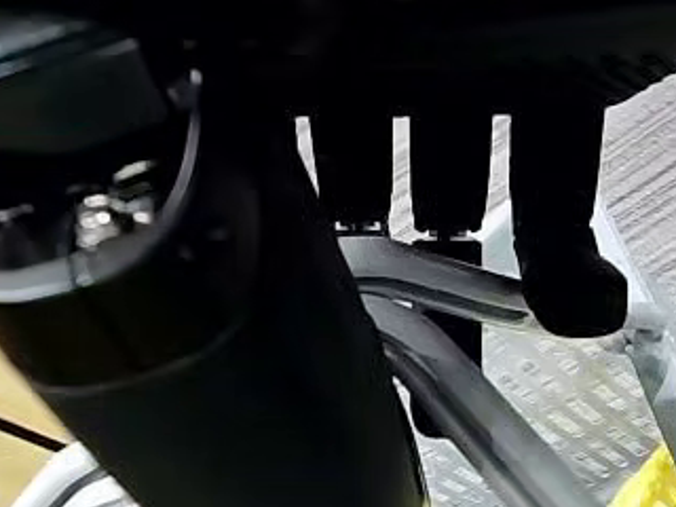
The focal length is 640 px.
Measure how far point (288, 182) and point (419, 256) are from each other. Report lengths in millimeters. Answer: approximately 49 millimeters
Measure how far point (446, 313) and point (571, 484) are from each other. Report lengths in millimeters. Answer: approximately 36 millimeters
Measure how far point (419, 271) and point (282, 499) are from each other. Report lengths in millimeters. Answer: approximately 49 millimeters
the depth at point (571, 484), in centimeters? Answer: approximately 9.8 centimeters
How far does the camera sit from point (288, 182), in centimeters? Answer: approximately 7.0 centimeters
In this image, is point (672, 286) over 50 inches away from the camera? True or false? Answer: false
